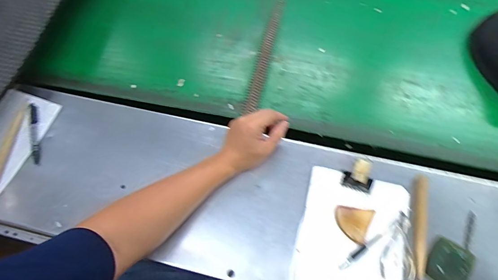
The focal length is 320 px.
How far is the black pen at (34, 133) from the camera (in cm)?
57.2
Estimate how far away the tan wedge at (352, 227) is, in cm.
49.0
